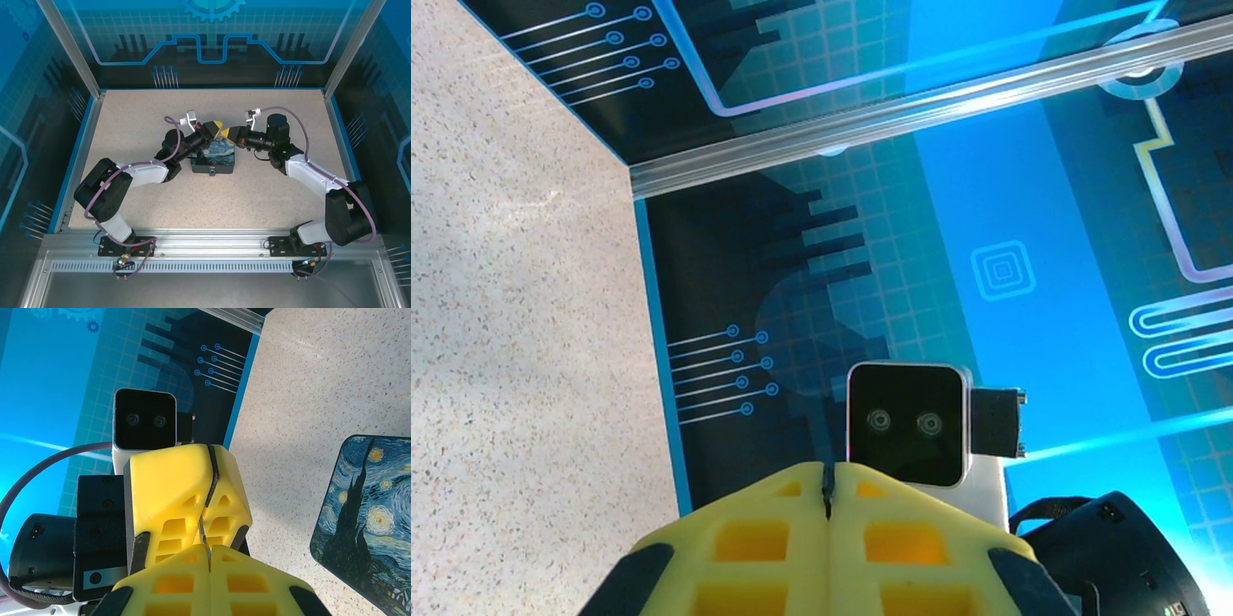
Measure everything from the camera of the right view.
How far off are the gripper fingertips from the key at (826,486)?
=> Approx. 0.6 in.
